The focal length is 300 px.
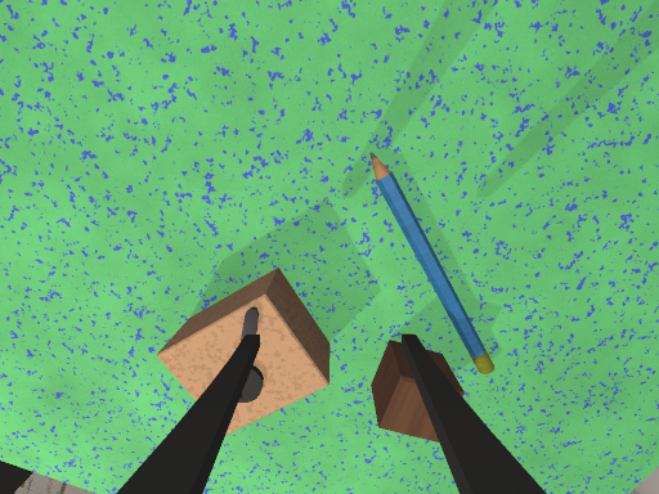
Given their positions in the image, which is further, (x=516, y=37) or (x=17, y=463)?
(x=17, y=463)

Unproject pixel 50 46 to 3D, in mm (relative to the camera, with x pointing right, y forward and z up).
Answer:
(-128, 137, 92)

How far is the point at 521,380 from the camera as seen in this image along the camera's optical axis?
0.611 feet

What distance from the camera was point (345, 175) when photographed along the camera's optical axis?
0.500ft

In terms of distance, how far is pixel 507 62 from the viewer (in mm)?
138

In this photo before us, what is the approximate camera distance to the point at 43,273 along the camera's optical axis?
0.168 meters

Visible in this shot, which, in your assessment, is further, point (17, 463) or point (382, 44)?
point (17, 463)

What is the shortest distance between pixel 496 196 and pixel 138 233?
0.625 ft

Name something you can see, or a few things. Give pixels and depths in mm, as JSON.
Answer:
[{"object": "cube", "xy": [403, 394], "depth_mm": 148}, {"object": "pencil", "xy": [430, 264], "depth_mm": 156}, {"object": "box", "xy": [279, 355], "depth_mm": 140}]

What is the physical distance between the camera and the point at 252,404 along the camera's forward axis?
0.485 ft

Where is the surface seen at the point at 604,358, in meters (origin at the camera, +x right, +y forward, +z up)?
(0.167, 0.182, -0.068)

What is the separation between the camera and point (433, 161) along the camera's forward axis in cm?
15.0

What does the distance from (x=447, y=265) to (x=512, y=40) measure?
11.0 cm

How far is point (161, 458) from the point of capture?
68 mm

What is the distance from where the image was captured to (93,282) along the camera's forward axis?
169 mm

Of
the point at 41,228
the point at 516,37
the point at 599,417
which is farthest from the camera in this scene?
the point at 599,417

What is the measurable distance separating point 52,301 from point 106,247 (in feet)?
0.164

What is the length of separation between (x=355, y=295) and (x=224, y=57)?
0.445 ft
